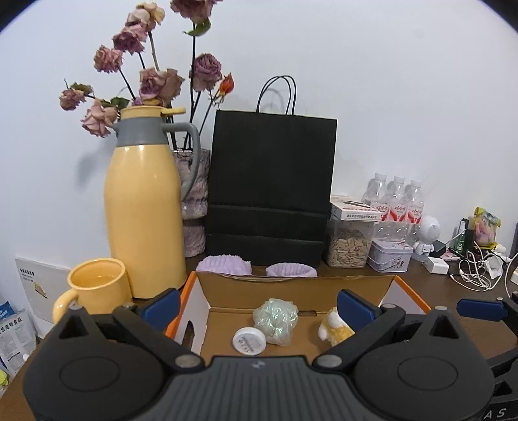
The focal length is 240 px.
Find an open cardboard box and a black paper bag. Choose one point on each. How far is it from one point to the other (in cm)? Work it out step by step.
Open cardboard box: at (291, 287), depth ≈ 35.2 cm
Black paper bag: at (270, 191), depth ≈ 49.0 cm
Gap across the image ≈ 16.8 cm
Depth gap = 49.0 - 35.2 = 13.8 cm
Total distance = √(gap across the image² + depth gap²) = √(16.8² + 13.8²) = 21.7 cm
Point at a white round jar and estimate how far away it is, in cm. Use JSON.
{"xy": [249, 342], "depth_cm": 27.0}
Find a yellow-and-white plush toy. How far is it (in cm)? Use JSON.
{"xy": [333, 329], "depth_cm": 26.4}
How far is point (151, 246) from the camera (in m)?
0.350
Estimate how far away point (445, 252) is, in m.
0.626
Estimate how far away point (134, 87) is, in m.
0.492
